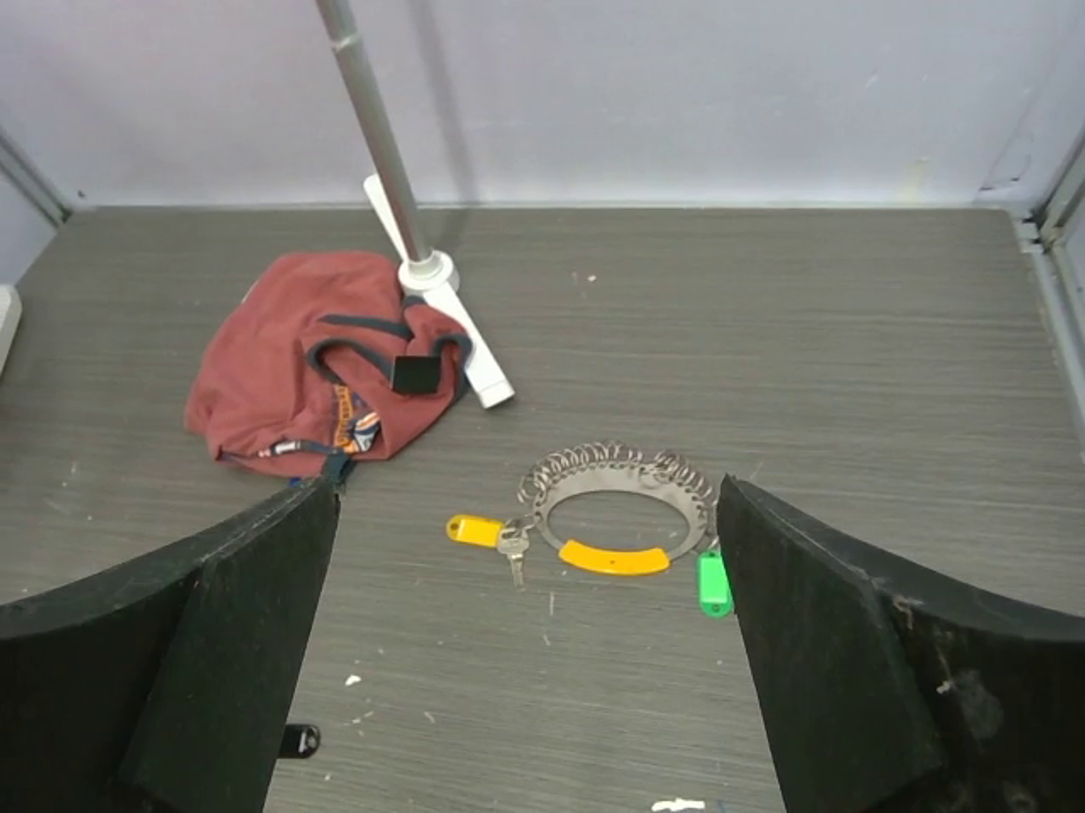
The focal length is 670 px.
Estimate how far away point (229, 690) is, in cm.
9.9
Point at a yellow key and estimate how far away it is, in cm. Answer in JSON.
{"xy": [465, 529], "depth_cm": 52.6}
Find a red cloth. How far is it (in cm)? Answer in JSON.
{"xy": [292, 385], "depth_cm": 59.6}
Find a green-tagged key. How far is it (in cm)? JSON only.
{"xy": [717, 605], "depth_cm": 46.5}
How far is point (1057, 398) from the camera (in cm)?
51.7
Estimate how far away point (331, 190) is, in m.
0.799
